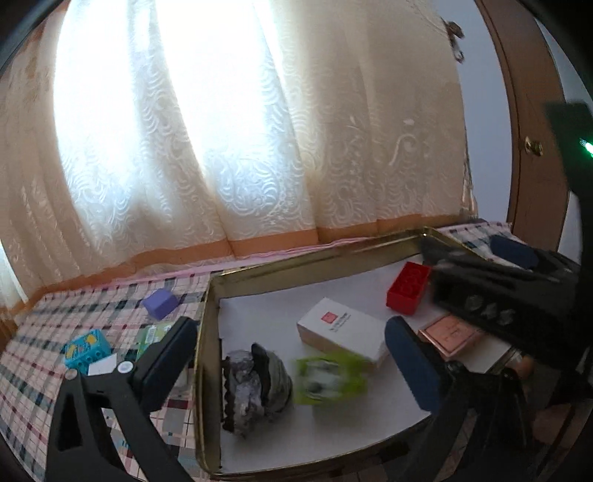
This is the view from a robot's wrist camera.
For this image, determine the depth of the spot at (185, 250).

Approximately 35.6 cm

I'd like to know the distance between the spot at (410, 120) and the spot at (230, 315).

Approximately 36.9 cm

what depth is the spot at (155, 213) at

Approximately 32.5 cm

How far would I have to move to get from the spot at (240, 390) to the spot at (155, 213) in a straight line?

Approximately 31.5 cm

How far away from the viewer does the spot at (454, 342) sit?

Approximately 13.5 cm

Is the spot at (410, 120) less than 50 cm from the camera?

Yes

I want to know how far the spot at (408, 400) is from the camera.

Approximately 12.3 cm

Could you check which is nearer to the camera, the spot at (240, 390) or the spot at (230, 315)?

The spot at (240, 390)

